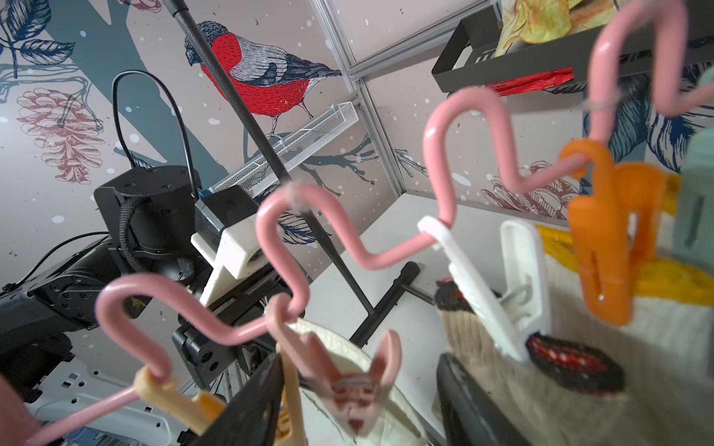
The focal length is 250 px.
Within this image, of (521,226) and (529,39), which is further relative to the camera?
(529,39)

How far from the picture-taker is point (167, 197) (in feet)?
0.641

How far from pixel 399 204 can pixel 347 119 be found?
324mm

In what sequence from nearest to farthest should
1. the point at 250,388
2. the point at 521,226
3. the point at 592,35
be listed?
the point at 250,388 → the point at 521,226 → the point at 592,35

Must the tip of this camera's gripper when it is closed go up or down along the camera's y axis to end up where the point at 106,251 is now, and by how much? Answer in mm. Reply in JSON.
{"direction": "up", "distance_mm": 24}

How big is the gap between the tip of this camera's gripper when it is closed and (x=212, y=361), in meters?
0.140

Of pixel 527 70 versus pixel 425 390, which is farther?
pixel 425 390

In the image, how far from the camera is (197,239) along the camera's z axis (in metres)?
0.165

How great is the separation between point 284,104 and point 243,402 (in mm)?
752

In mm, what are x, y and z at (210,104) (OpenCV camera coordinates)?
(-365, -268, 619)

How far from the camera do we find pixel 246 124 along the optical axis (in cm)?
33.5

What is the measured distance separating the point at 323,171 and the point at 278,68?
29.1 centimetres

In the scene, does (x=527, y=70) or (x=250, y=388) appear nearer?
(x=250, y=388)

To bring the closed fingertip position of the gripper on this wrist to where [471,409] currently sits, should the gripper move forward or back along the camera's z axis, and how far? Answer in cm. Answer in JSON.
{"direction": "back", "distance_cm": 2.4}

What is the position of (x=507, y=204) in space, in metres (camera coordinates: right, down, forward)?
(0.397, -0.040, 0.669)

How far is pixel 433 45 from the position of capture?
0.516 m

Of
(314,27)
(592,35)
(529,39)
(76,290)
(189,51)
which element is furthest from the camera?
(314,27)

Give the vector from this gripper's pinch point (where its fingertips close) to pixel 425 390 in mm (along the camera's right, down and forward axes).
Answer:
(115, 219, 333)

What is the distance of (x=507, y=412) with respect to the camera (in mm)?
124

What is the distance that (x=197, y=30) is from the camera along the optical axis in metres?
0.285

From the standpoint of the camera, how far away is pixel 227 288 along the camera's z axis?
19.4 cm

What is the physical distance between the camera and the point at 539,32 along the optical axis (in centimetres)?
28.5

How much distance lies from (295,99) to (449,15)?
16.93 inches

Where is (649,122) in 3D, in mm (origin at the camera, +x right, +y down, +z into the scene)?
(459, -145, 393)

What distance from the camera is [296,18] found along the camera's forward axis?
67.7 cm

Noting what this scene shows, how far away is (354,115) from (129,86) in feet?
1.670
